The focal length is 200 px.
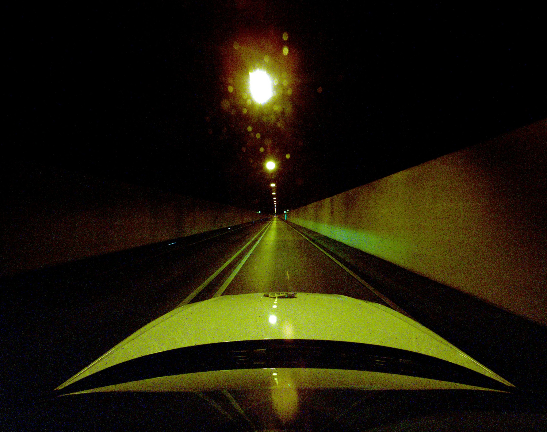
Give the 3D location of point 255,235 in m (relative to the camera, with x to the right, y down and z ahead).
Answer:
(-1.80, 1.61, 16.48)

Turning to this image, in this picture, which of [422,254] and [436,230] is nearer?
[436,230]

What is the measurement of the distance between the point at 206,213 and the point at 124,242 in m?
9.60

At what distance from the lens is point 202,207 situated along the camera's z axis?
1687 centimetres

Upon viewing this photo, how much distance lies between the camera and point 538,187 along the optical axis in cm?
266

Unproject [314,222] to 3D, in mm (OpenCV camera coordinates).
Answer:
(3381, 689, 18625)

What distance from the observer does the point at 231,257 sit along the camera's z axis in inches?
298

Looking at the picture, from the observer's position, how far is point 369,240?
24.7 feet

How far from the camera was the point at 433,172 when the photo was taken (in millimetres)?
4477

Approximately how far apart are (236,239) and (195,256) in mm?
5760

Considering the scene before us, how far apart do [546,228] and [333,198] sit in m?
9.90

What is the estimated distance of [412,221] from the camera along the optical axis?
204 inches

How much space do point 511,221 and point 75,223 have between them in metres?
10.1

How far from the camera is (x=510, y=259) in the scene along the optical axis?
2.95m

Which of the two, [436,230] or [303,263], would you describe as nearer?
[436,230]

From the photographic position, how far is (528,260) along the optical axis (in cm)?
274

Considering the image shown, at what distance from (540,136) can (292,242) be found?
9.89 metres

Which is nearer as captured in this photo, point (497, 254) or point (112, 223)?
point (497, 254)

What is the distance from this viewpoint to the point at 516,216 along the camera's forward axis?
289cm

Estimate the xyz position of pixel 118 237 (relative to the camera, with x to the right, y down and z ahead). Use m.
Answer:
(-6.14, 0.86, 7.90)

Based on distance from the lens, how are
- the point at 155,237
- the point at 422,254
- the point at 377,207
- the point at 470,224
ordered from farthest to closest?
the point at 155,237 > the point at 377,207 > the point at 422,254 > the point at 470,224

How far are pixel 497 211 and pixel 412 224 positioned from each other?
2.04m

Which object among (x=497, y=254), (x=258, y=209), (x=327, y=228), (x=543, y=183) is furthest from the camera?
(x=258, y=209)
